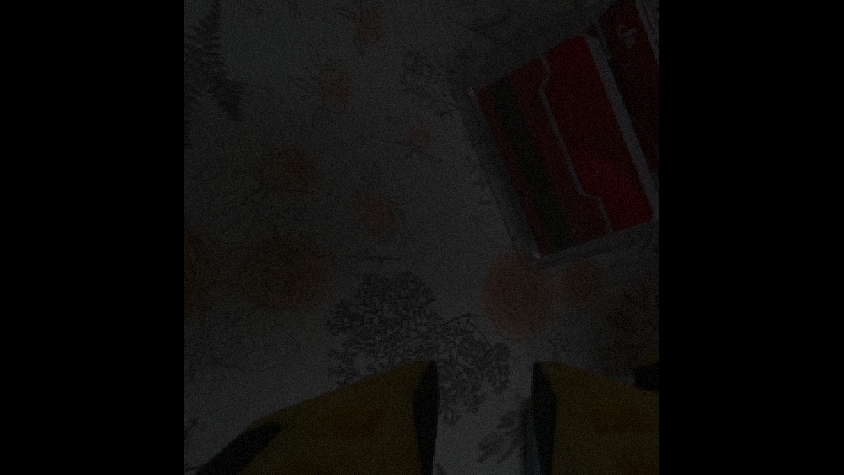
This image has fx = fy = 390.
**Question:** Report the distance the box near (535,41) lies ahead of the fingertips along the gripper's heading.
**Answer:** about 119 millimeters

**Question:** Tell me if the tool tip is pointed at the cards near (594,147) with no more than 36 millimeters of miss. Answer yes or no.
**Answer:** no

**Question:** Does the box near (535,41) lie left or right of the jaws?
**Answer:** right

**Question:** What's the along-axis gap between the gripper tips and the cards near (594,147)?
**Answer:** about 99 millimeters

